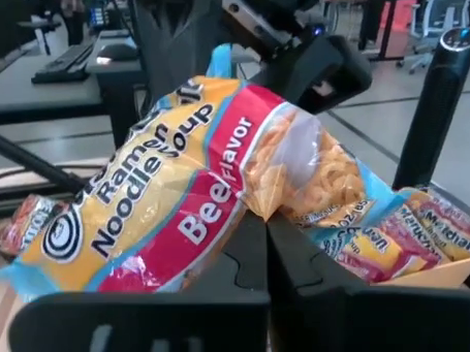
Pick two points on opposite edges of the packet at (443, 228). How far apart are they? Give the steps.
Physical size ~ 5.3 cm
Edge pixels: (432, 239), (461, 211)
Size in the image = sqrt((461 - 432)**2 + (239 - 211)**2) = 40 px
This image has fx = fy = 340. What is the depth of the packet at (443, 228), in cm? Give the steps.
Distance = focal length * physical size / size in the image = 340 * 5.3 / 40 = 45.0 cm
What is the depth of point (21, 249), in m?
0.452
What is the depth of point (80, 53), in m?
1.236
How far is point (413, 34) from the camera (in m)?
4.653
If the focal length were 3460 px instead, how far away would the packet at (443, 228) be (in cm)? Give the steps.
Distance = focal length * physical size / size in the image = 3460 * 5.3 / 40 = 458.4 cm
